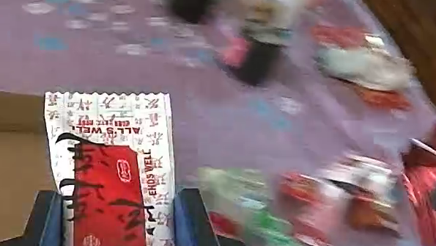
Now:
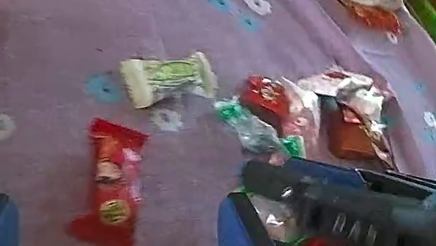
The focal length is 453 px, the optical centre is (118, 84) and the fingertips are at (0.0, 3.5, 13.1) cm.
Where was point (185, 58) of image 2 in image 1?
[238, 168]
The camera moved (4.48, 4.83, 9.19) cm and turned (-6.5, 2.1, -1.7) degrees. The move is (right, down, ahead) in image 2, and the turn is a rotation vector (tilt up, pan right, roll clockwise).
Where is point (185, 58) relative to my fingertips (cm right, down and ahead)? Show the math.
Match in image 1: (238, 168)
Lens distortion: too large to triangulate
Estimated depth ~ 29.3 cm
Right of the camera = (x - centre x) * depth / focal length = (185 - 118) * 29.3 / 453 = 4.3 cm
Down from the camera = (y - centre y) * depth / focal length = (58 - 84) * 29.3 / 453 = -1.7 cm
Offset = (right, down, depth) - fingertips = (4.3, -1.7, 29.3) - (0.0, 3.5, 13.1) = (4.3, -5.2, 16.2) cm
Between the fingers? no
